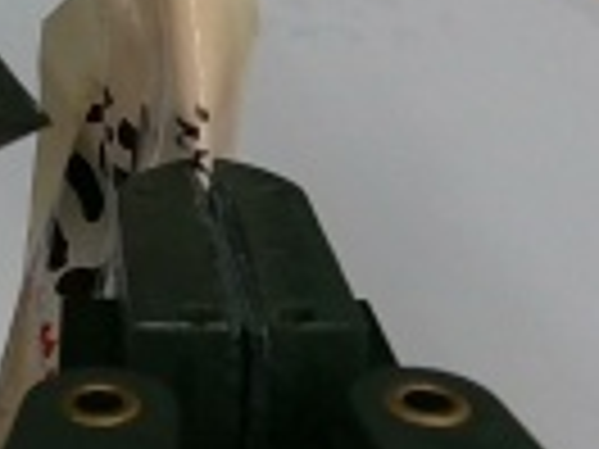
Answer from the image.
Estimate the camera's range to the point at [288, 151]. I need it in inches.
14.5
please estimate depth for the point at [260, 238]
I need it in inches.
3.5
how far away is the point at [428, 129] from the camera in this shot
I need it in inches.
15.6
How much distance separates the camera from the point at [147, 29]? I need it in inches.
4.1
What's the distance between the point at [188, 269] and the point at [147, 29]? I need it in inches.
1.3
